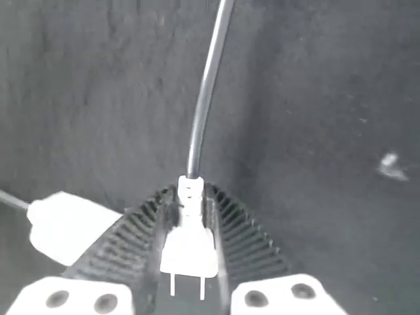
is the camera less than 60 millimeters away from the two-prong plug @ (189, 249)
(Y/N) N
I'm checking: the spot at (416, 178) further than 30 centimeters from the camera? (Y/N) N
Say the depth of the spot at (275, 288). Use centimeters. I'd estimate 7.4 centimeters.
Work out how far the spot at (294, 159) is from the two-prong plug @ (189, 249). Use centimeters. Estimated: 6.7 centimeters.
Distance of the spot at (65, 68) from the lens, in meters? 0.147 meters.
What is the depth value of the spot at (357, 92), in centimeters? Estimated at 13.7 centimeters.
